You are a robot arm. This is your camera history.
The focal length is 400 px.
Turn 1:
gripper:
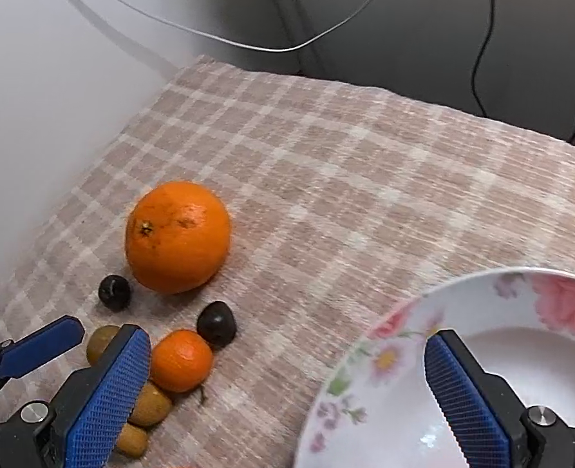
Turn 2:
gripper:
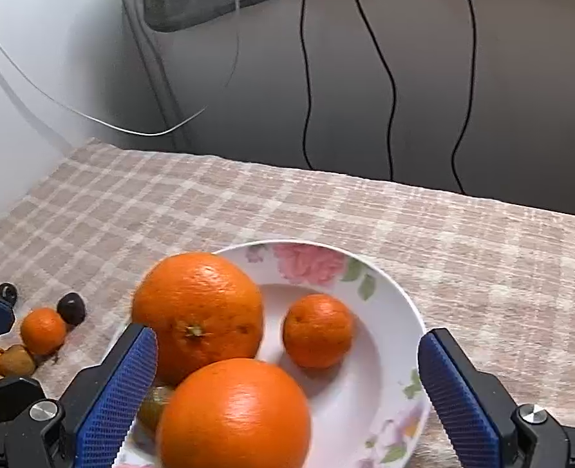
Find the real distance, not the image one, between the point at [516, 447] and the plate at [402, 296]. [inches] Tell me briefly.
Close to 5.5 inches.
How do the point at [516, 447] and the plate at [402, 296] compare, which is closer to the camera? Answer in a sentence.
The point at [516, 447] is closer.
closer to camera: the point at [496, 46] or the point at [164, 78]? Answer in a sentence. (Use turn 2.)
The nearer one is the point at [496, 46].
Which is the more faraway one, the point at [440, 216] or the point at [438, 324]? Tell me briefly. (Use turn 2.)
the point at [440, 216]
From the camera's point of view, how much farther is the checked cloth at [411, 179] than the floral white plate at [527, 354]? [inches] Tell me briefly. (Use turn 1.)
3.6 inches behind.
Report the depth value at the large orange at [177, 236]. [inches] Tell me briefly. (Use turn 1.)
Maybe 8.8 inches.
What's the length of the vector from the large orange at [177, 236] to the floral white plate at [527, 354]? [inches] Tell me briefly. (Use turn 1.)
roughly 7.7 inches
